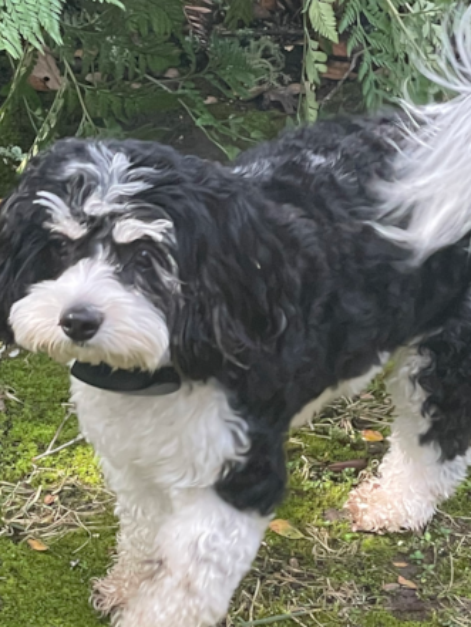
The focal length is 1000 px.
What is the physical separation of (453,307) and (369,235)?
0.48 meters

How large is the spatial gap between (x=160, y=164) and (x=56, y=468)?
1626 millimetres

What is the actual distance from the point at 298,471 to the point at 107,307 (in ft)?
5.54

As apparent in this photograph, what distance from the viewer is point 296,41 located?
500 centimetres

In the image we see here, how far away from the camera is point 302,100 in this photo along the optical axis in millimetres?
3808

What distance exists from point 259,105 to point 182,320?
9.41ft

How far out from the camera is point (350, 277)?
2.55 m

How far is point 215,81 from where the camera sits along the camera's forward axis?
439 centimetres

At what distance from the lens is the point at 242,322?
7.48ft

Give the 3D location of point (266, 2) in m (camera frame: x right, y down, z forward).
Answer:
(0.16, -1.58, 4.99)

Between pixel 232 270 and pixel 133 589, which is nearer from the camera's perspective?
pixel 232 270

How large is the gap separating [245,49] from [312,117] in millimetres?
1354

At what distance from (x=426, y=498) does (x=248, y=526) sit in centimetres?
93

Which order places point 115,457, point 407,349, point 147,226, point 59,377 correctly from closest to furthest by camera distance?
point 147,226, point 115,457, point 407,349, point 59,377

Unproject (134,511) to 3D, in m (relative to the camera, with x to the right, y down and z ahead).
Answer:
(-0.28, 0.55, 2.83)

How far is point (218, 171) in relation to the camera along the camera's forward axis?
230 centimetres

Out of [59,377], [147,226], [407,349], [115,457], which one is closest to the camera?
[147,226]

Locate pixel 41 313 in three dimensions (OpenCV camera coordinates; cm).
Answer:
(-40, 0, 211)

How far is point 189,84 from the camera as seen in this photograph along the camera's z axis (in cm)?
417

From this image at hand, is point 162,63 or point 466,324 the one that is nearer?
point 466,324

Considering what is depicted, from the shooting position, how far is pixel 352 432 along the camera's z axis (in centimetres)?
376

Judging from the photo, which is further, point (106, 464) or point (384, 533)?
point (384, 533)

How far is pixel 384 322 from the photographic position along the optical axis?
2676 millimetres
